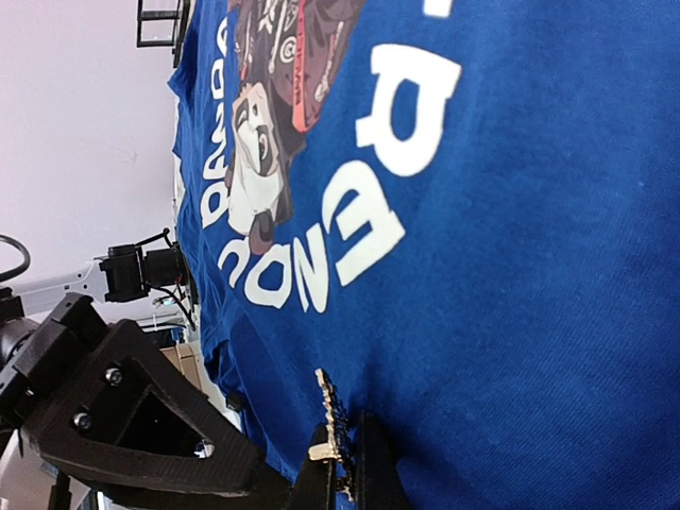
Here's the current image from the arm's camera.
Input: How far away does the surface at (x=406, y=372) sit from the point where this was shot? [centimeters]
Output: Roughly 9.0 cm from the viewpoint.
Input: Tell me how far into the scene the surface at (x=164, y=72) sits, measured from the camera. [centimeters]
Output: That's 60.9 cm.
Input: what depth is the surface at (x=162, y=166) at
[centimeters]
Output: It's about 69.0 cm away.
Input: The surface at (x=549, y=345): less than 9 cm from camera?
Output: Yes
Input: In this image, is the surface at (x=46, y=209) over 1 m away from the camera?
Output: No
